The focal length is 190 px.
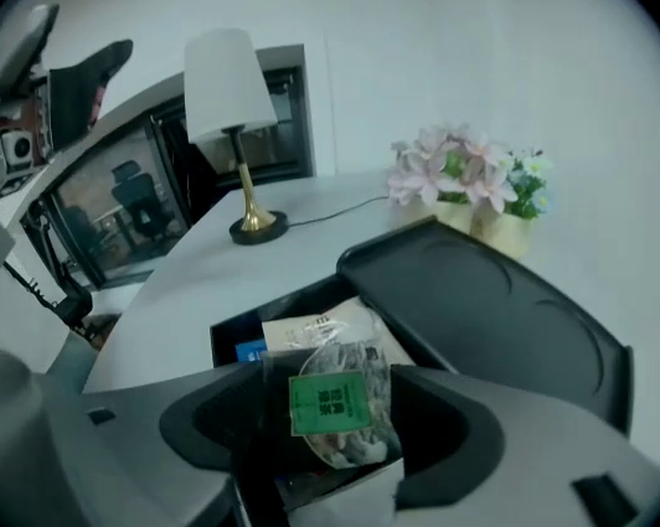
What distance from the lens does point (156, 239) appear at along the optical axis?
1.80m

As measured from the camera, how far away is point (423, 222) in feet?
0.63

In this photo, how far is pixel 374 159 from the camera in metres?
0.85

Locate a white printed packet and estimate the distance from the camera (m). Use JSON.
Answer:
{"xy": [321, 329], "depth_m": 0.137}

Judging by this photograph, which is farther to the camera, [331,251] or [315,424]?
[331,251]

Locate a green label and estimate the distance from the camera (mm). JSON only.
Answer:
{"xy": [339, 413], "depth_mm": 93}

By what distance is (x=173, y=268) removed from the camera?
1.001 feet

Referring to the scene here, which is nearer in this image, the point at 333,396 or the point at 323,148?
the point at 333,396

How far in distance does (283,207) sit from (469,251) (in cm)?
46.9

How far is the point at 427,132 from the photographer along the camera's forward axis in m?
0.21

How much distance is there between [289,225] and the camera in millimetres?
408

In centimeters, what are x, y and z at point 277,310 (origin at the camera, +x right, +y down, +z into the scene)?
(-4.3, 3.9, 14.6)

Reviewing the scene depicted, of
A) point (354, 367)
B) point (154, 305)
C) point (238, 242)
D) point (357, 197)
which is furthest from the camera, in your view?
point (357, 197)

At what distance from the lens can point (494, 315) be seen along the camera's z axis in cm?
10.1

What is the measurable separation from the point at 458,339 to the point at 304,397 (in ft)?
0.33

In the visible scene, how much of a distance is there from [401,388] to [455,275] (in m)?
0.11

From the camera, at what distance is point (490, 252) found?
0.15 m

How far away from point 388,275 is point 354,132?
88.3 cm

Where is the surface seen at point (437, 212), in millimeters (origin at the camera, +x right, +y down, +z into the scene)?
(168, -81, 269)
